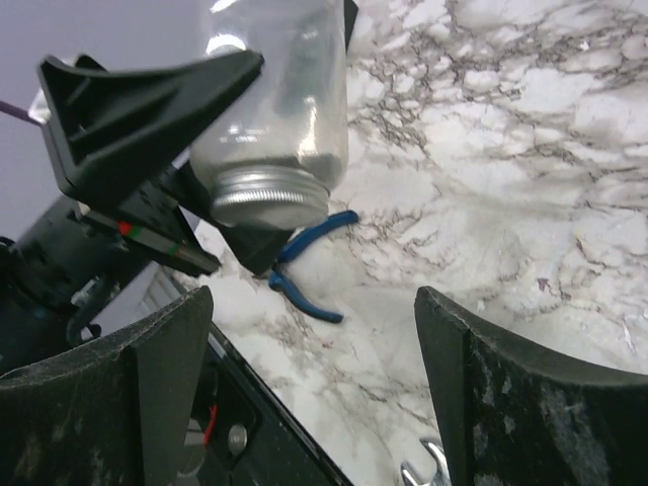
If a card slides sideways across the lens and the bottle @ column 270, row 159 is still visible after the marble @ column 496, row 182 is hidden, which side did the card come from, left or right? right
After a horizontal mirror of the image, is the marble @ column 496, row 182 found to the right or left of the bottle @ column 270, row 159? left
